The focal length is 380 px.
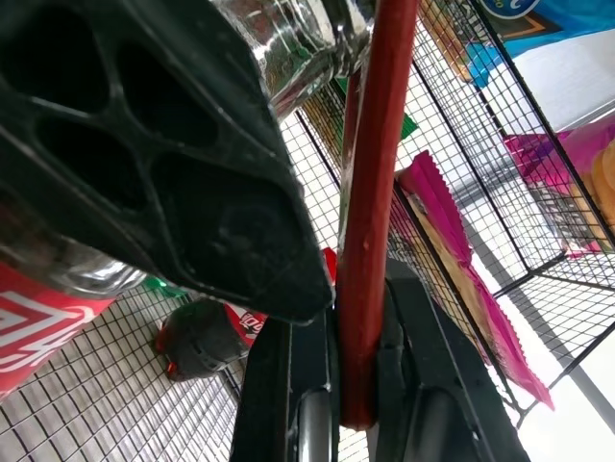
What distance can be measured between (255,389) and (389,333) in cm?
2.5

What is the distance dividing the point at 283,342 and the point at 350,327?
0.012 m

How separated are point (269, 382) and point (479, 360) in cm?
3.5

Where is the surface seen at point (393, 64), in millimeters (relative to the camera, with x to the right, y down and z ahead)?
(14, -26, 60)

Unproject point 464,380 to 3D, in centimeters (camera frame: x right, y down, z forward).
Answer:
(2.6, 2.4, 6.1)

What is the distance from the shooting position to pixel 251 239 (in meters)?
0.060

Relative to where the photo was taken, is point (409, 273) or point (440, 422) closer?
point (440, 422)

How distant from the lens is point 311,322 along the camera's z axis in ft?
0.223

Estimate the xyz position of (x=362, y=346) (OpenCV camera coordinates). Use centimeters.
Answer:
(1.0, 2.0, 6.5)

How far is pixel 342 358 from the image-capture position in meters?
0.066

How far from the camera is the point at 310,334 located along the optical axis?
6.7 cm

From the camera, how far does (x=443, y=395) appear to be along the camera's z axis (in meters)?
0.057

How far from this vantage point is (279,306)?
6.4cm

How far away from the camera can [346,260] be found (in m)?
0.065

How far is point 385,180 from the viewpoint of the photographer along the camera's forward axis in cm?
6.3

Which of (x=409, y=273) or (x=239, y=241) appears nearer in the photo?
(x=239, y=241)

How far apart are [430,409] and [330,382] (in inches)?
0.62

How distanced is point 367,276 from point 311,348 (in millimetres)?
15

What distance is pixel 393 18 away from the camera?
0.198 ft
